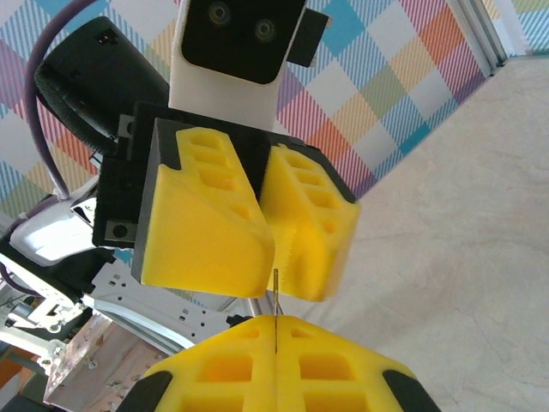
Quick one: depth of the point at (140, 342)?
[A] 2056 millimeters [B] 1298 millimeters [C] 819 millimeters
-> [C]
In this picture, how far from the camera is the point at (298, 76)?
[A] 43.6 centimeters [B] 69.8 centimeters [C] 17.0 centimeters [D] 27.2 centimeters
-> [B]
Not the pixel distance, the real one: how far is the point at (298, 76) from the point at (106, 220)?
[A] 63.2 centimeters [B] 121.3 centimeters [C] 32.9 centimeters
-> [A]
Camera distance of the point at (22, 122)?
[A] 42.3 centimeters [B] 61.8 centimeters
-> [B]
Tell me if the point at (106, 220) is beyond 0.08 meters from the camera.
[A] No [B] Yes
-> [B]
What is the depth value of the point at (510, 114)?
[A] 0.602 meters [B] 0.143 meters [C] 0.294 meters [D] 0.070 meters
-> [A]
